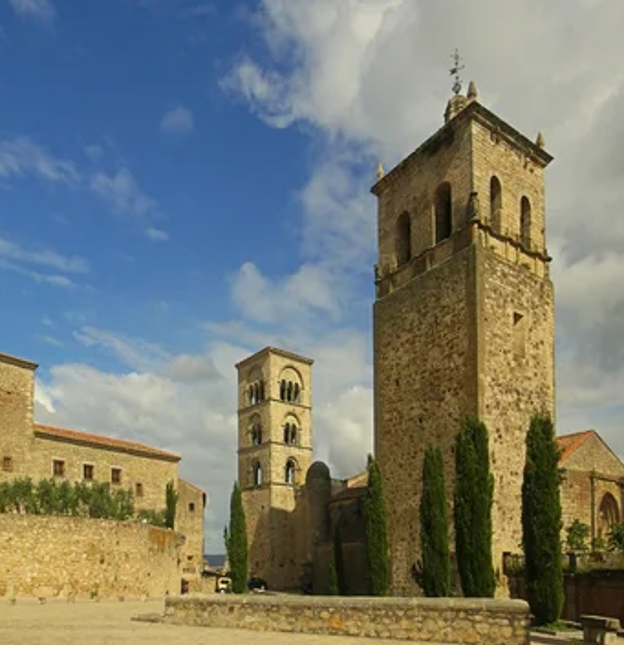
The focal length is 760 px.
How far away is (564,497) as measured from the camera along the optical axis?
31.5 m

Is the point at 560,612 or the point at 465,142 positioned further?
the point at 465,142

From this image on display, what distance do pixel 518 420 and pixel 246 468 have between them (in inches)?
1460

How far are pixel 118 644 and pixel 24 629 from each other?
4.42 m

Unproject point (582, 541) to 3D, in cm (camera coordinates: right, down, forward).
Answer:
(960, 771, 2906)

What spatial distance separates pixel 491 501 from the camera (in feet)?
80.5

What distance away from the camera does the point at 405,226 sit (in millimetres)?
32323

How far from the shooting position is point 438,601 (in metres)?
16.4

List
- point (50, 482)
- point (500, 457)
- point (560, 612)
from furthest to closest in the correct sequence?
1. point (50, 482)
2. point (500, 457)
3. point (560, 612)

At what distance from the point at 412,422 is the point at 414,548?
443 centimetres

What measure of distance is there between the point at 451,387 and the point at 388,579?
7958 mm

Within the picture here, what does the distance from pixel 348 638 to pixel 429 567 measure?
29.8 feet

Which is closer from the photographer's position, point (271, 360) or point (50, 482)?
point (50, 482)

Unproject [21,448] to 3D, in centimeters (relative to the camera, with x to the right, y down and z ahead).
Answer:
(-1567, 672, 4074)

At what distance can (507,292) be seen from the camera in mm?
28371

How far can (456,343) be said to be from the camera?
2777 cm

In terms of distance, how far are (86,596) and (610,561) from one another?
66.5 ft

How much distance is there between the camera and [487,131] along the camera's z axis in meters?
29.1

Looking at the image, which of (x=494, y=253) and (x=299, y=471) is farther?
(x=299, y=471)

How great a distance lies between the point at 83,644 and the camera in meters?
15.9

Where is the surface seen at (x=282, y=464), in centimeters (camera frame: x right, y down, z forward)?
(-235, 1078, 5997)

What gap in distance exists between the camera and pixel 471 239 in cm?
2766

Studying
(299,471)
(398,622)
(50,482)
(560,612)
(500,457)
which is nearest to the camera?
(398,622)
